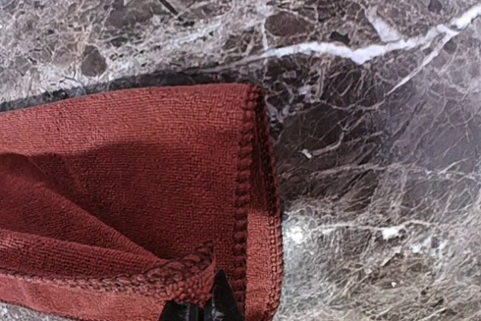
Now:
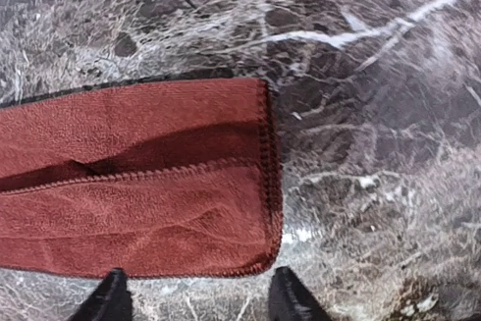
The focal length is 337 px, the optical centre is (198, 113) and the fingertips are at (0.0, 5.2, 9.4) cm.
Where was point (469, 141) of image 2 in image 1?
out of view
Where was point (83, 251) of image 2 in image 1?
[61, 292]
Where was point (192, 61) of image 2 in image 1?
[173, 83]
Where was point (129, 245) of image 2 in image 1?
[107, 293]
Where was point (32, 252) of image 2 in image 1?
[11, 287]
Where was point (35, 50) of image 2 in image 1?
out of view
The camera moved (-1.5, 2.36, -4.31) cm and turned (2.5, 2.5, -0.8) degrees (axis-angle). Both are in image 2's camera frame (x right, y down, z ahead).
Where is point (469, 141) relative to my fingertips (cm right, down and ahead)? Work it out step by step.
In image 1: out of view, so can't triangulate
Estimated depth ~ 16.4 cm
Right of the camera ~ 17.1 cm
Down from the camera ~ 1.8 cm
Offset = (right, down, depth) - fingertips = (17.1, 1.8, 16.4) - (0.0, 5.2, 9.4) = (17.1, -3.4, 7.0) cm
Would the fingertips close on that exact spot? no
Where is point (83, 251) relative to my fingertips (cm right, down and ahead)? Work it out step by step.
In image 1: (61, 292)
Lens distortion: too large to triangulate
Estimated depth ~ 21.3 cm
Right of the camera ~ -8.0 cm
Down from the camera ~ 9.7 cm
Offset = (right, down, depth) - fingertips = (-8.0, 9.7, 21.3) - (0.0, 5.2, 9.4) = (-8.0, 4.5, 11.9) cm
Would the fingertips close on that exact spot? no
